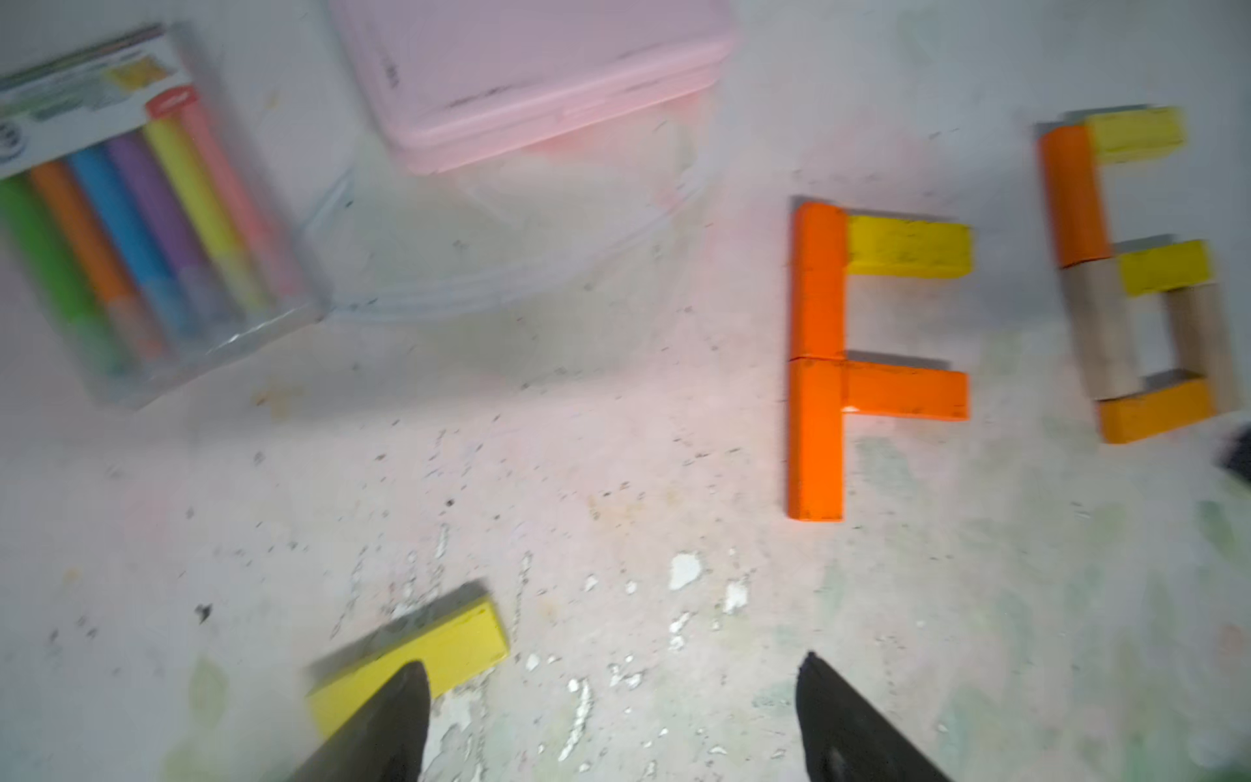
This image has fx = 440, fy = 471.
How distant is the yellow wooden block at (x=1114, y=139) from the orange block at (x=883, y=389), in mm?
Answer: 256 millimetres
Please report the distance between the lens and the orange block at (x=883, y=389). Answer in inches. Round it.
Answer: 10 inches
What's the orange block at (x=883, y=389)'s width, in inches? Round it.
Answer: 1 inch
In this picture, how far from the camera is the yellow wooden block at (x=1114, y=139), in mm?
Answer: 309 millimetres
